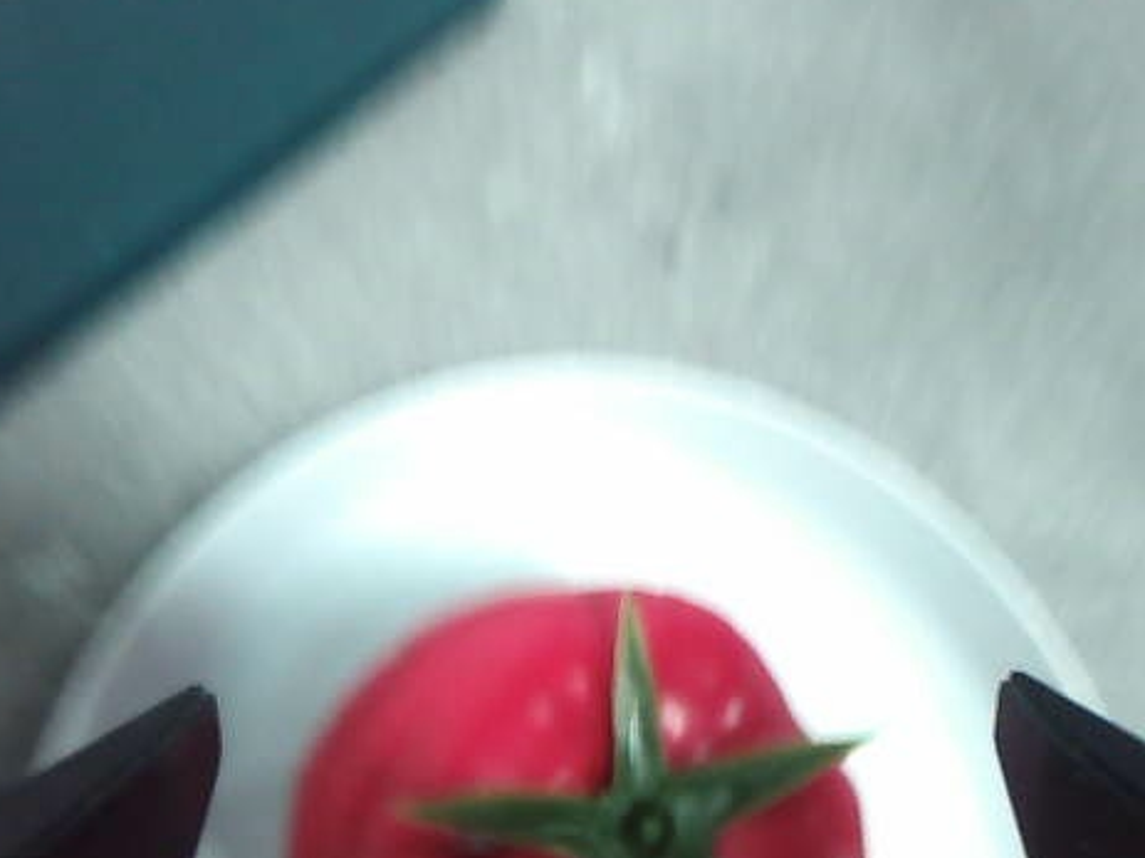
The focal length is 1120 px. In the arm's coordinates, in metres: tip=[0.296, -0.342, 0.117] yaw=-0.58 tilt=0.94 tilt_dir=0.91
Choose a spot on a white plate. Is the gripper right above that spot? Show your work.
White plate: at (540, 471)
Going straight down, the gripper lands at: (602, 765)
Gap right in the picture ~ -0.008 m
Gap up in the picture ~ 0.076 m
Picture right, in the arm's axes = (cos(yaw), sin(yaw)) = (cos(-0.58), sin(-0.58)) = (0.836, -0.548)
Picture up, in the arm's axes = (-sin(yaw), cos(yaw)) = (0.548, 0.836)
Move = gap right * picture right + gap up * picture up = -0.008 * (0.836, -0.548) + 0.076 * (0.548, 0.836) = (0.035, 0.068) m
Target = tip + move = (0.296, -0.342) + (0.035, 0.068) = (0.331, -0.274) m
Length of the move = sqrt(0.035**2 + 0.068**2) = 0.076 m
Lined up (within 0.02 m)? 0.076 >= 0.02, so no
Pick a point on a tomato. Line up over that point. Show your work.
Tomato: at (562, 824)
Going straight down, the gripper lands at: (602, 765)
Gap right in the picture ~ -0.004 m
Gap up in the picture ~ -0.008 m
Picture right, in the arm's axes = (cos(yaw), sin(yaw)) = (cos(-0.58), sin(-0.58)) = (0.836, -0.548)
Picture up, in the arm's axes = (-sin(yaw), cos(yaw)) = (0.548, 0.836)
Move = gap right * picture right + gap up * picture up = -0.004 * (0.836, -0.548) + (-0.008) * (0.548, 0.836) = (-0.008, -0.004) m
Target = tip + move = (0.296, -0.342) + (-0.008, -0.004) = (0.288, -0.346) m
Length of the move = sqrt((-0.008)**2 + (-0.004)**2) = 0.009 m
Lined up before the move (within 0.02 m)? 0.009 < 0.02, so yes
